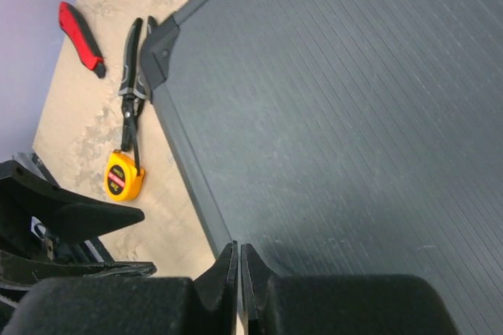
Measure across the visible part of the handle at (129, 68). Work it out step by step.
True size ~ 9.2 cm
Endpoints: (129, 94), (131, 25)
Apparent size = sqrt((131 - 129)**2 + (94 - 25)**2) = 69 px
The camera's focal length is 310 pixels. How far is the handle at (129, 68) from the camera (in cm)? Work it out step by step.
Distance = focal length * true size / apparent size = 310 * 9.2 / 69 = 41.3 cm
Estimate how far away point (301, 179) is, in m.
0.157
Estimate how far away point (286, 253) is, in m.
0.158
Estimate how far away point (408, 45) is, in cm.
14.2
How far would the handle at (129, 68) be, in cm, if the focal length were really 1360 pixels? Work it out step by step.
Distance = focal length * true size / apparent size = 1360 * 9.2 / 69 = 181.3 cm
